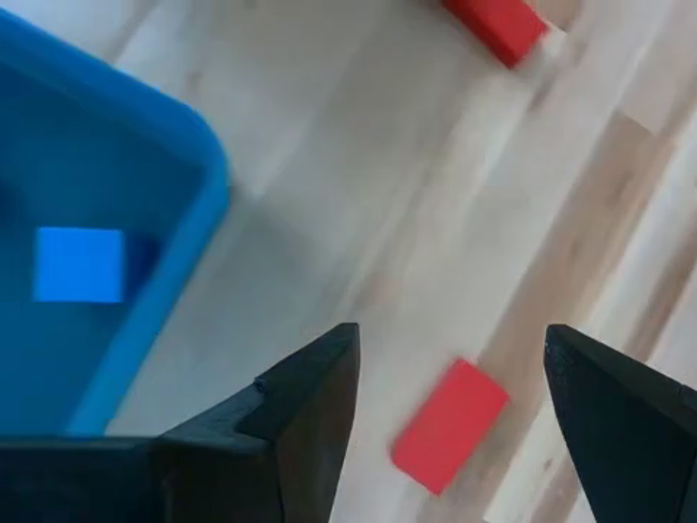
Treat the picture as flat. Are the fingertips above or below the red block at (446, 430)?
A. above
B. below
A
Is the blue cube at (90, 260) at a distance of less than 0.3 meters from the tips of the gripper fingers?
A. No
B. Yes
B
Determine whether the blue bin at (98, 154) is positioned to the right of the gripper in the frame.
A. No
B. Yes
A
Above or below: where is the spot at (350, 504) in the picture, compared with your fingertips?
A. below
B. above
A
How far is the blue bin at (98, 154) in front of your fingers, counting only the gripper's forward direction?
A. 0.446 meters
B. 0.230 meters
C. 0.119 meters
C
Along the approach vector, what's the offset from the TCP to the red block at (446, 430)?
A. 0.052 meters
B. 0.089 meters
B
